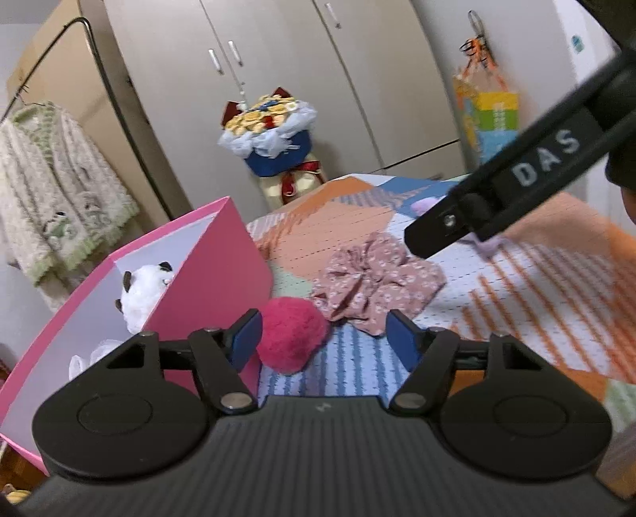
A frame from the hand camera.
Operator: Pixel 526,352 further away than pixel 249,75?
Robot: no
Operator: Pixel 346,337 further away than pixel 321,207?
Robot: no
Operator: Pixel 200,107 further away than pixel 534,180?
Robot: yes
Operator: Pixel 534,180 and pixel 249,75: distance, in m? Reply in plain English.
Robot: The estimated distance from pixel 249,75 to pixel 534,180 is 1.003 m.
Operator: How far away from the viewer does pixel 562,174 sit, in m? Reply in plain English.
Robot: Pixel 562,174 sits 0.059 m from the camera.
Operator: how far between pixel 562,174 and pixel 526,352
Use m. Reply in plain English.
Robot: Pixel 562,174 and pixel 526,352 are 0.055 m apart.
Operator: How far is pixel 200,107 to pixel 321,207, in m? Reply in plain English.
Robot: Taking depth into account, pixel 200,107 and pixel 321,207 are 0.750 m apart.
